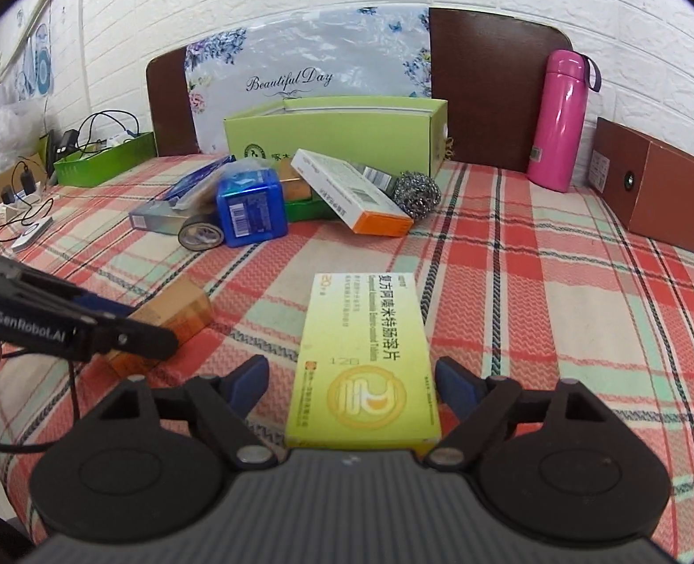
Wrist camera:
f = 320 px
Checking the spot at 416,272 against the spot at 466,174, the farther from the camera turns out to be the spot at 466,174.
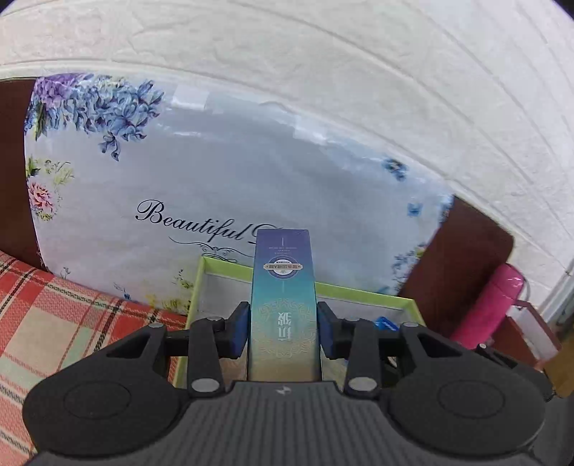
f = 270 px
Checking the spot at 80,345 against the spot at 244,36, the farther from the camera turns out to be the spot at 80,345.
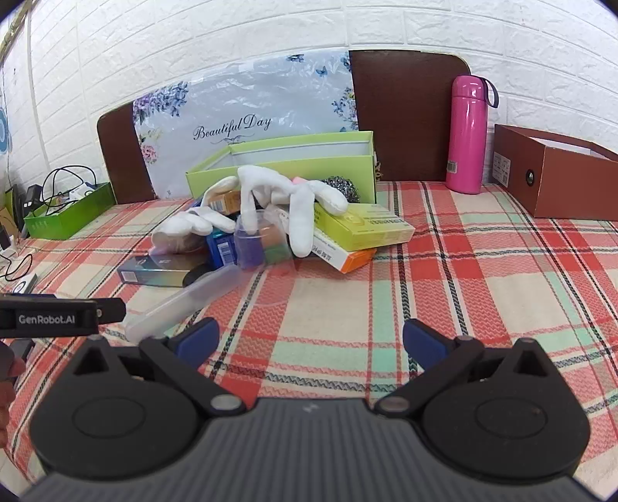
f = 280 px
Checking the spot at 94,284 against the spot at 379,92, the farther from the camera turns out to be the spot at 379,92.
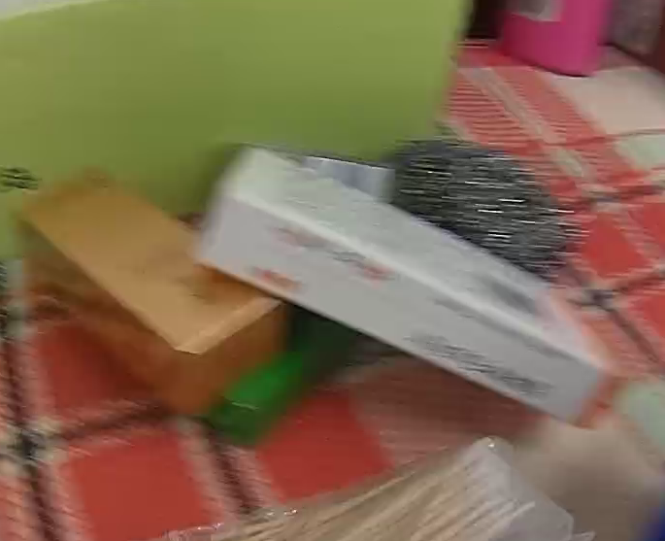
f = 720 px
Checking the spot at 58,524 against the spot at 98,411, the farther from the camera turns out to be the spot at 98,411.
